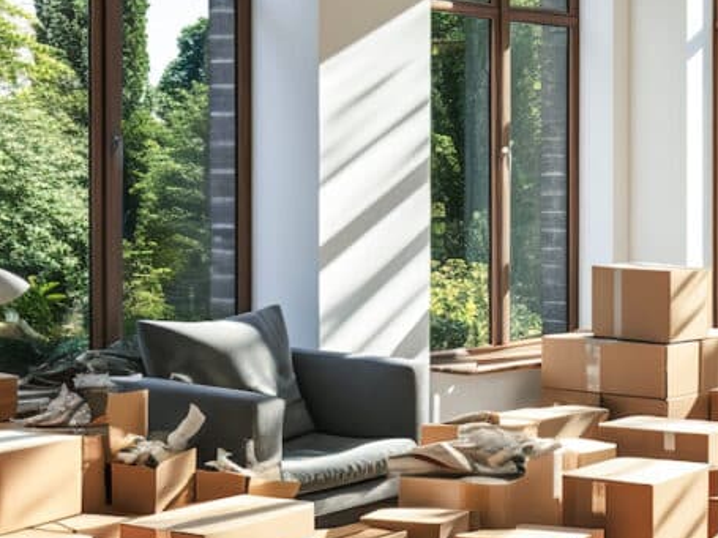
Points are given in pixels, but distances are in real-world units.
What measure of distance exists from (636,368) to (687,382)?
0.78ft

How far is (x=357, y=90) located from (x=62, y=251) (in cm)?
142

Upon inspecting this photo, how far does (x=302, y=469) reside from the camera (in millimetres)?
5433

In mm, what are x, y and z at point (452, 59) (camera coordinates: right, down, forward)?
(436, -975, 7499)

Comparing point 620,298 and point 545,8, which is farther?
point 545,8

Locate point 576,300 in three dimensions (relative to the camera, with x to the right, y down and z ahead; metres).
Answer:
(1.12, 0.16, 8.19)

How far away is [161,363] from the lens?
573 cm

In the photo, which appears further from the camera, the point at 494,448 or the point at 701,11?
the point at 701,11

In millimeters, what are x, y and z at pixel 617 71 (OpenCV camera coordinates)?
(1324, -1014, 8169)

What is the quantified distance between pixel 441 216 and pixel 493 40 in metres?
0.95

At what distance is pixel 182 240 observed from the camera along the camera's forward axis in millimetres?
6578

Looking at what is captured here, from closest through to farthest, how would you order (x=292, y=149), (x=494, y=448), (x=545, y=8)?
(x=494, y=448)
(x=292, y=149)
(x=545, y=8)

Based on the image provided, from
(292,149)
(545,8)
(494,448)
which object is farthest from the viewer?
(545,8)

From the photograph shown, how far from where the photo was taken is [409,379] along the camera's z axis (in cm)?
603

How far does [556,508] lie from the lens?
5.12m

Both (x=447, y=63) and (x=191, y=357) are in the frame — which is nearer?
(x=191, y=357)

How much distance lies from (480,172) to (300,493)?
2.64 meters

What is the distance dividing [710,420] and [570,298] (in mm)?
1408

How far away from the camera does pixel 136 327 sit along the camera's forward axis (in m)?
6.29

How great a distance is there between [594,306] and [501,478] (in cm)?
188

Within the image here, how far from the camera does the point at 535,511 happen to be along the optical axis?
512 cm

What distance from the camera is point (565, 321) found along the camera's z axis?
8131 millimetres

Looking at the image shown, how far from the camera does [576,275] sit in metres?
8.21
